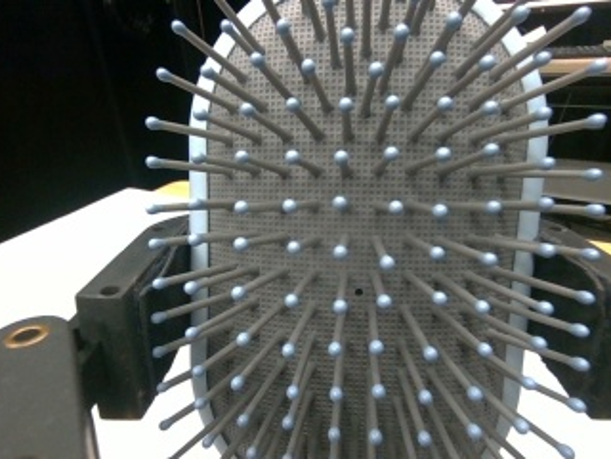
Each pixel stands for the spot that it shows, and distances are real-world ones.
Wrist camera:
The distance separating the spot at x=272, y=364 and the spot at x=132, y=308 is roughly 3.0 cm.
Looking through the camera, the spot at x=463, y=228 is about 8.0 cm away.
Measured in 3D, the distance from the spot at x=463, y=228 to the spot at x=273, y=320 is 4.1 cm.
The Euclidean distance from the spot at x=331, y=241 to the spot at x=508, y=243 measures 3.2 cm.
